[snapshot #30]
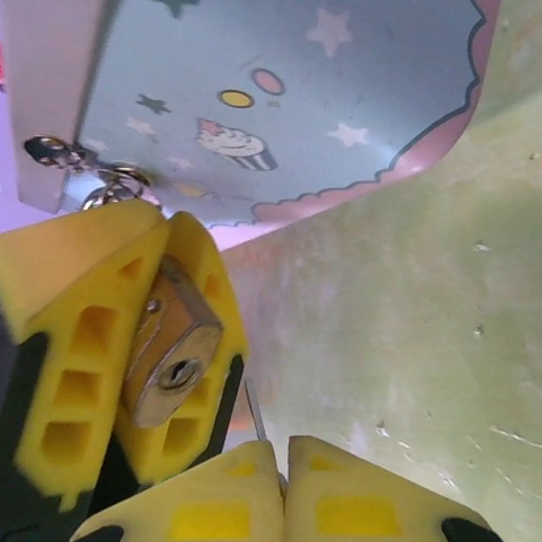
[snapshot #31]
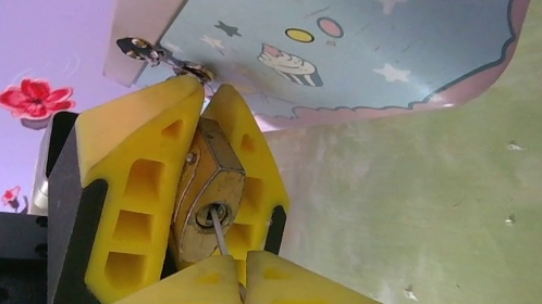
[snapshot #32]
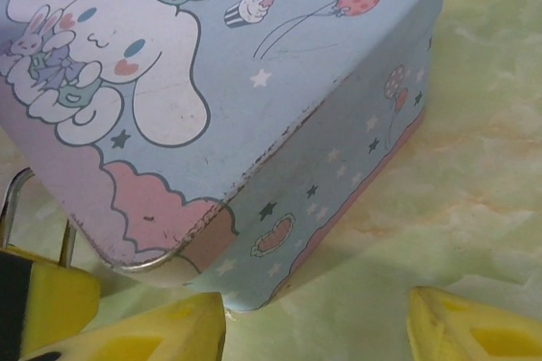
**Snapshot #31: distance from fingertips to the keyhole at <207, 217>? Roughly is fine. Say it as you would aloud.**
Two centimetres.

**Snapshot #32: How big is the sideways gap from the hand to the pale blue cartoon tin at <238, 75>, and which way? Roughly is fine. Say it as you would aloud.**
Two centimetres left.

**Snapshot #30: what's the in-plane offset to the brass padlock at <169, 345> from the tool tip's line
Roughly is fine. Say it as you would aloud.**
Two centimetres left, one centimetre up.

